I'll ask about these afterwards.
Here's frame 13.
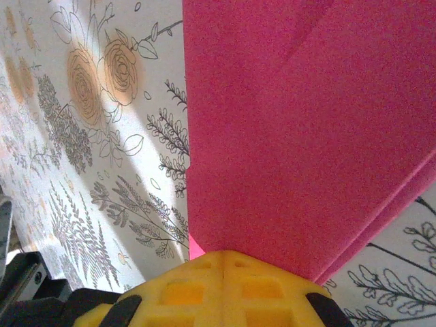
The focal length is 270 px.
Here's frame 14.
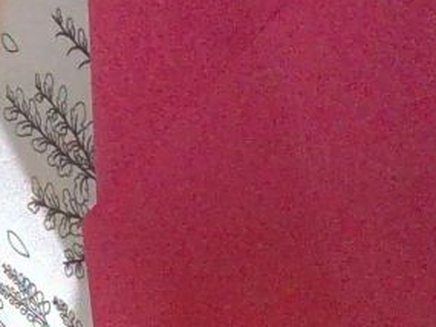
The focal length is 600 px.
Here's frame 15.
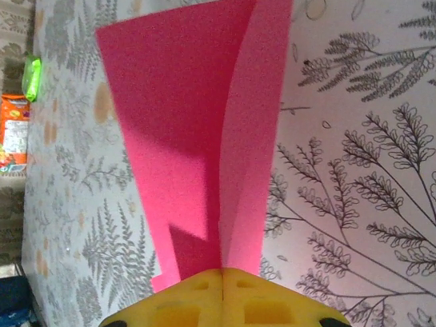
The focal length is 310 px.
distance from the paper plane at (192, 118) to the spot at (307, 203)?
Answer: 5.9 cm
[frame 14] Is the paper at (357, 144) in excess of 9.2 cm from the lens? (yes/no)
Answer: no
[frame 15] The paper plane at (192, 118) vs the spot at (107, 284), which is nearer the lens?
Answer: the paper plane at (192, 118)
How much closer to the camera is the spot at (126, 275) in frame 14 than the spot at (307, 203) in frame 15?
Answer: 4.0 cm
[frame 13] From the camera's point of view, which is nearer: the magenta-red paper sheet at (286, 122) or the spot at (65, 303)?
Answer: the magenta-red paper sheet at (286, 122)
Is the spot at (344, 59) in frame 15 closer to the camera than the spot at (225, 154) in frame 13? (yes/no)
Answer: no
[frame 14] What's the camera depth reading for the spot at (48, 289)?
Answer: 10.6 cm
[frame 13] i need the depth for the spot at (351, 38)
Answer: 5.1 cm
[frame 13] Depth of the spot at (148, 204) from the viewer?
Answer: 12.3 cm
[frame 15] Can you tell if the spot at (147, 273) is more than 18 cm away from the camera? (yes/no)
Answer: yes
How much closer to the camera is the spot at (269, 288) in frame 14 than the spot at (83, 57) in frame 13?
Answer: 5.6 cm
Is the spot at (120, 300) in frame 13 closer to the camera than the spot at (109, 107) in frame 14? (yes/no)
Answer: yes
